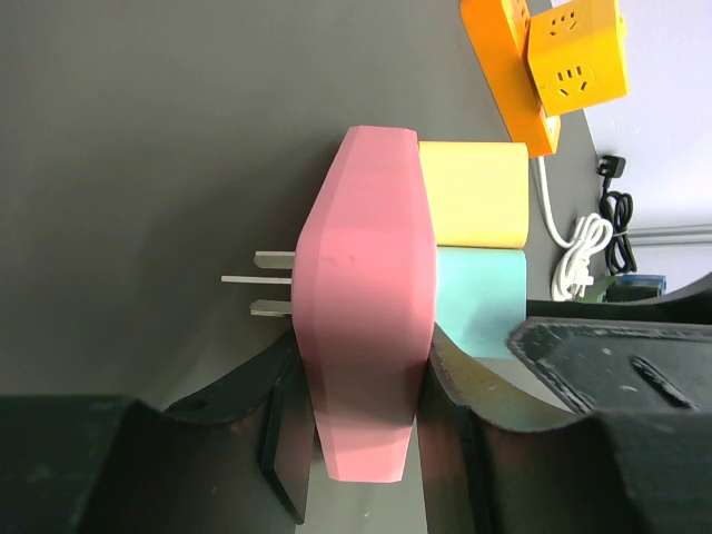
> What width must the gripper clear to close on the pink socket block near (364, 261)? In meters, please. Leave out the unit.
0.031
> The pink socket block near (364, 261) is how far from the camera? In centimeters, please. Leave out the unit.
9.4
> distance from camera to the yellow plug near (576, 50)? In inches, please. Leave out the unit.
11.7
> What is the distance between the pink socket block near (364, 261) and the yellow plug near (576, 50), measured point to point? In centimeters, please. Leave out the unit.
29.4
